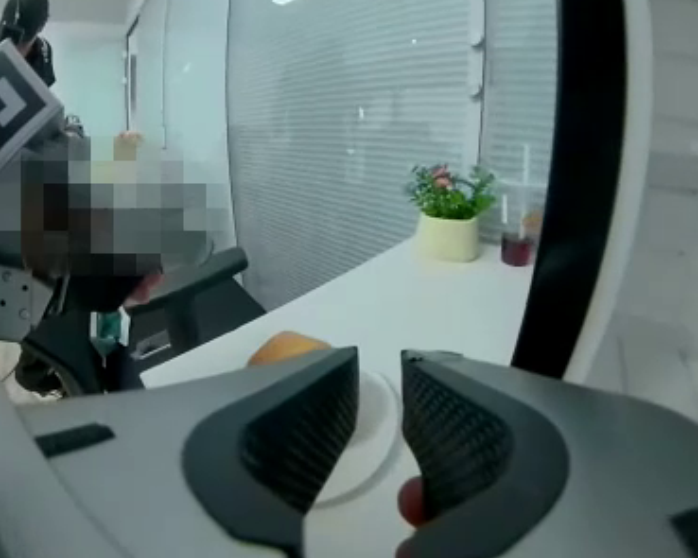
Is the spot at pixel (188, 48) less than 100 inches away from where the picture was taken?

Yes.

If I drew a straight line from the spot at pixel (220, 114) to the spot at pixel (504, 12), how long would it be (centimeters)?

122.4 centimeters.

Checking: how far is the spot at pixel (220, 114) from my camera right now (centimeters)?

112.4 centimeters.

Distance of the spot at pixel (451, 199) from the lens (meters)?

0.471 meters.

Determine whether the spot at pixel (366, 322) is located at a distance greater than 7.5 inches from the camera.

Yes.

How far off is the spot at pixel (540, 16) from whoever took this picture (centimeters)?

31.2 centimeters.

